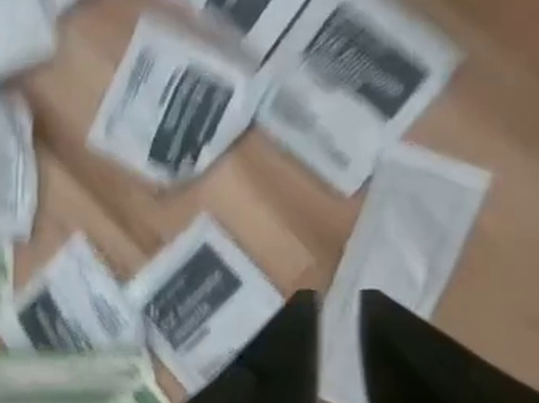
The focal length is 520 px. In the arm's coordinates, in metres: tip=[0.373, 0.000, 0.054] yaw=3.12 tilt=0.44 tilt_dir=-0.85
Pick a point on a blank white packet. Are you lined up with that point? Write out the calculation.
Blank white packet: at (404, 258)
Where the gripper would land: (385, 272)
Offset right in the image ≈ 0.006 m
Offset up in the image ≈ 0.005 m
Image right, in the arm's axes = (cos(yaw), sin(yaw)) = (cos(3.12), sin(3.12)) = (-1.000, 0.022)
Image up, in the arm's axes = (-sin(yaw), cos(yaw)) = (-0.022, -1.000)
Move = offset right · image right + offset up · image up = 0.006 · (-1.000, 0.022) + 0.005 · (-0.022, -1.000) = (-0.006, -0.005) m
Goal = tip + move = (0.373, 0.000) + (-0.006, -0.005) = (0.367, -0.005) m
Length of the move = √((-0.006)² + (-0.005)²) = 0.008 m
Lined up (within 0.02 m)? 0.008 < 0.02, so yes
